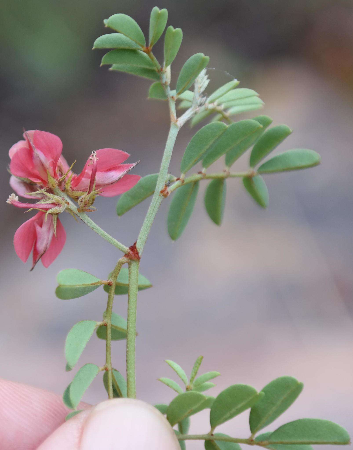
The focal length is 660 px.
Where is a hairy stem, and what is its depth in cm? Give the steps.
Position in the image: (110, 323)
Endpoints: (108, 396), (121, 258)
Span in pixels = √((121 − 108)² + (396 − 258)²) = 139 px
True span ≈ 2.0 cm
Depth = focal length × true span / span in pixels = 660 × 2.0 / 139 = 9.5 cm
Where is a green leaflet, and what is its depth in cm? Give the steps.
Position in the image: (310, 432)
Endpoints: (268, 436), (347, 433)
Span in pixels = √((347 − 268)² + (436 − 433)²) = 79 px
True span ≈ 1.1 cm
Depth = focal length × true span / span in pixels = 660 × 1.1 / 79 = 9.2 cm
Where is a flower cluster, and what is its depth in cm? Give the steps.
Position in the image: (49, 186)
Endpoints: (14, 237), (115, 148)
Span in pixels = √((115 − 14)² + (237 − 148)²) = 135 px
True span ≈ 2.0 cm
Depth = focal length × true span / span in pixels = 660 × 2.0 / 135 = 9.8 cm
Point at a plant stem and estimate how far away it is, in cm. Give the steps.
Position in the image: (131, 327)
Endpoints: (130, 398), (134, 260)
Span in pixels = √((134 − 130)² + (398 − 260)²) = 138 px
True span ≈ 2.0 cm
Depth = focal length × true span / span in pixels = 660 × 2.0 / 138 = 9.6 cm
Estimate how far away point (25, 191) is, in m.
0.097
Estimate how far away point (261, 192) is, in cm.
11.5
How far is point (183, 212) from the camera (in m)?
0.113
